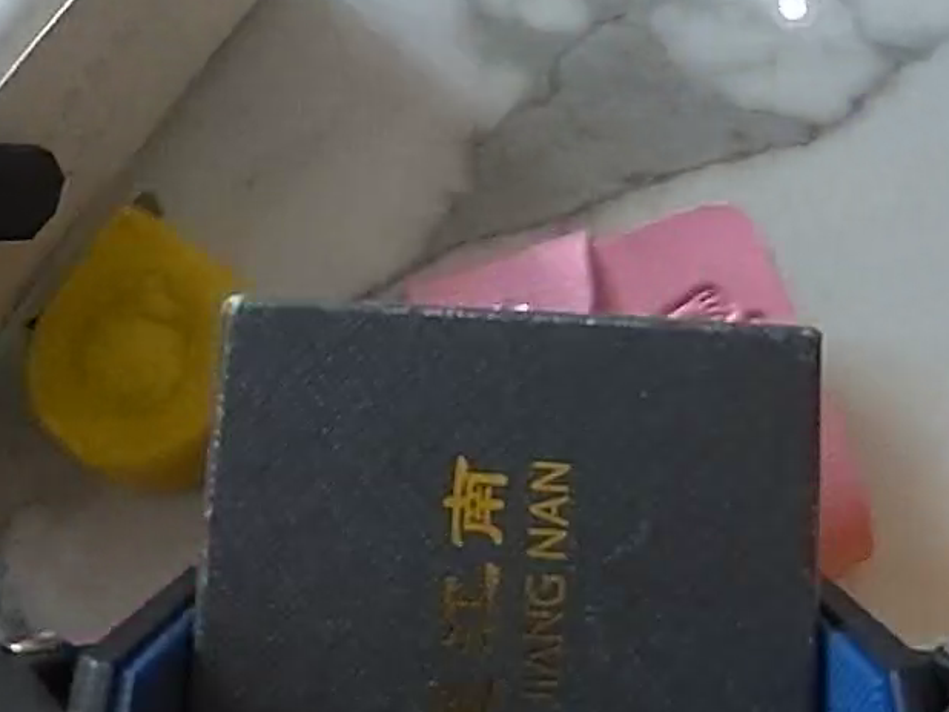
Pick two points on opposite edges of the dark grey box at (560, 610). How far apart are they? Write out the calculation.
Actual size ~ 6.4 cm
Opposite edges: (200, 596), (817, 621)
Size in pixels = sqrt((817 - 200)**2 + (621 - 596)**2) = 618 px
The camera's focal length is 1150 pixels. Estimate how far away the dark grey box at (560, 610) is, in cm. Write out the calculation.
Depth = focal length * actual size / size in pixels = 1150 * 6.4 / 618 = 11.9 cm
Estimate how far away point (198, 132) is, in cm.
26.5
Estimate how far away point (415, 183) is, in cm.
25.4
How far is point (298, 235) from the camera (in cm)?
25.3
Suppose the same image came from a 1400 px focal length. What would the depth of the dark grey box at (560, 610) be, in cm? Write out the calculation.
Depth = focal length * actual size / size in pixels = 1400 * 6.4 / 618 = 14.5 cm
